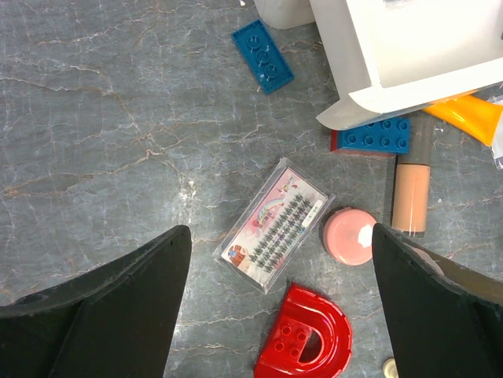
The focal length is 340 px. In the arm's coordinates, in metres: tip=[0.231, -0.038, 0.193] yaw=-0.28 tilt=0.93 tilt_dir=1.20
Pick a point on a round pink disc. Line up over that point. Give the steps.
Round pink disc: pixel (349, 224)
Going straight down, the gripper lands at: (257, 216)
Offset right in the picture ≈ 0.088 m
Offset up in the picture ≈ -0.008 m
Picture right, in the arm's axes = (cos(yaw), sin(yaw)) = (cos(-0.28), sin(-0.28)) = (0.961, -0.276)
Picture up, in the arm's axes = (-sin(yaw), cos(yaw)) = (0.276, 0.961)
Move = offset right × picture right + offset up × picture up = 0.088 × (0.961, -0.276) + (-0.008) × (0.276, 0.961) = (0.082, -0.032) m
New position = tip + move = (0.231, -0.038) + (0.082, -0.032) = (0.313, -0.070) m
Distance to move = √(0.082² + (-0.032)²) = 0.088 m
Lined up already (within 0.02 m)? 0.088 ≥ 0.02, so no
